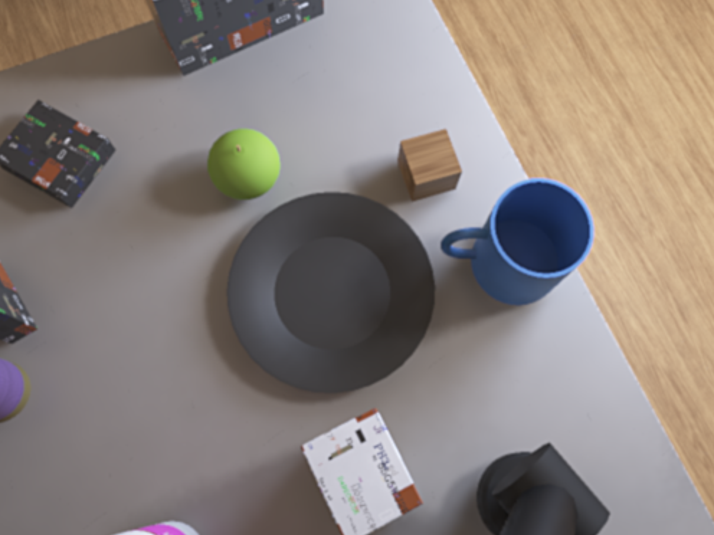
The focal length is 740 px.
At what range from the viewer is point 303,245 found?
721mm

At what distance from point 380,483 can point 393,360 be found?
153 mm

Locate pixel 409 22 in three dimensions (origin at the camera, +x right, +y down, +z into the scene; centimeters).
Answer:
(5.7, -26.5, 79.4)

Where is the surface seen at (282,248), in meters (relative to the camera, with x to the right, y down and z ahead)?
(-0.070, -0.019, 0.717)

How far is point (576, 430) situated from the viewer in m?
0.68

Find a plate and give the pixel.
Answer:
(330, 292)

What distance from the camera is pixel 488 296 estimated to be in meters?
0.71

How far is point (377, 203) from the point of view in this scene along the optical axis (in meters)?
0.72

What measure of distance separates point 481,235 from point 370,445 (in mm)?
203

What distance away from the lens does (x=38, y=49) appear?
1528 mm

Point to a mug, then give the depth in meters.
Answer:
(530,238), 0.726 meters

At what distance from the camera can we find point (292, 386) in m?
0.67

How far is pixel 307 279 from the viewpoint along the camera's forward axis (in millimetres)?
712

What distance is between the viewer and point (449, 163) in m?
0.70
